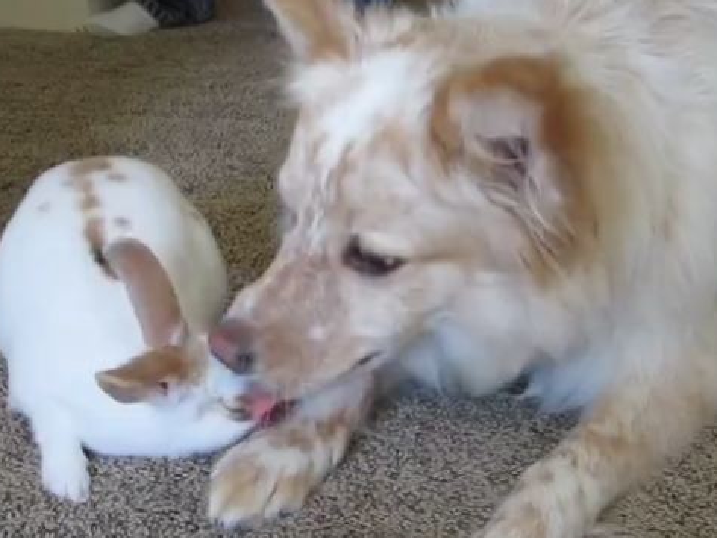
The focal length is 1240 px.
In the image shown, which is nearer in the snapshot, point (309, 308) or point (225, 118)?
point (309, 308)

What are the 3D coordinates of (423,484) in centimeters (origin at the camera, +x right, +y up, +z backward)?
(6, -21, -122)

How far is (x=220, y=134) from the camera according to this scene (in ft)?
7.30

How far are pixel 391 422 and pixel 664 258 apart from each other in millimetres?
334

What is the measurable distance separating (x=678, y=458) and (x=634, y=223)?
0.25 m

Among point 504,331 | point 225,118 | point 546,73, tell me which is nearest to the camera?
point 546,73

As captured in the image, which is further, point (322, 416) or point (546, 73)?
point (322, 416)

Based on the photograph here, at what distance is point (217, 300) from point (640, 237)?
46 cm

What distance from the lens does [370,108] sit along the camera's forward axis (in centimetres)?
119

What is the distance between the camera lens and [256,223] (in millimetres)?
1797

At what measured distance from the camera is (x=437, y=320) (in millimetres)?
1229

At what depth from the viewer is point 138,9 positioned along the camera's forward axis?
121 inches

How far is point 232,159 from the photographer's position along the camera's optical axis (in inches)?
81.6

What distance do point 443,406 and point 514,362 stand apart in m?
0.13

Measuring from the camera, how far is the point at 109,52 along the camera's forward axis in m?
2.78

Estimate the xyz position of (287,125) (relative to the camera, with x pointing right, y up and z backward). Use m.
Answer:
(-0.13, 0.26, -2.28)

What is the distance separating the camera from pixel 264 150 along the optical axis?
7.02 feet

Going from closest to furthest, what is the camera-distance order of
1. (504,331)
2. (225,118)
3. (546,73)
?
1. (546,73)
2. (504,331)
3. (225,118)

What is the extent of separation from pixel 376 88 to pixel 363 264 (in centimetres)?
17

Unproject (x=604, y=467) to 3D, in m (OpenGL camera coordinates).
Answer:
(0.24, -0.19, -1.22)

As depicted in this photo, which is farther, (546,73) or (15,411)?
(15,411)

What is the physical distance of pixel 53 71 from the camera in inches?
102

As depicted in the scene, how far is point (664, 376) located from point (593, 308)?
0.53 ft
